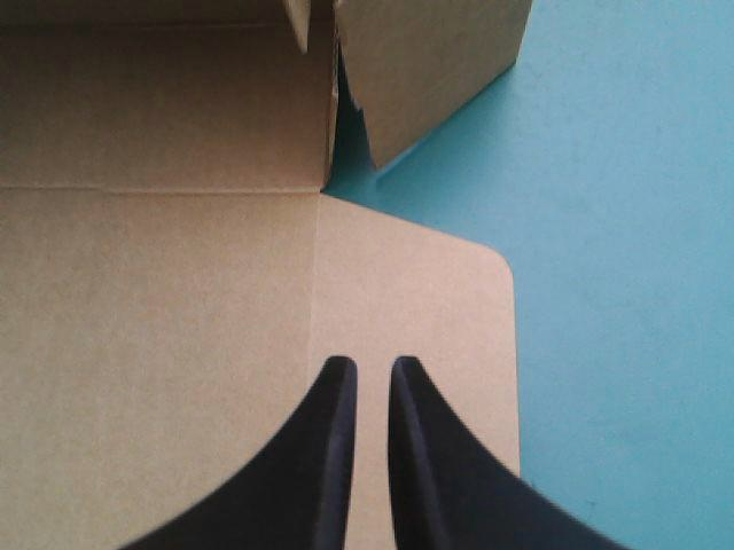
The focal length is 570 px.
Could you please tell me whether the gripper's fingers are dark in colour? Yes, the gripper's fingers are dark.
I'd like the distance from the camera to the teal-green cover seen at (619, 172). Measure in cm. 28.4
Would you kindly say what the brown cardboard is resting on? The brown cardboard is resting on a blue-green surface.
Is point (120, 229) located more distant from the camera compared to point (501, 523)? True or false? True.
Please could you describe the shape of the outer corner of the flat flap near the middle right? Rounded
Is point (100, 437) out past 42 centimeters from the camera? True or false? False.
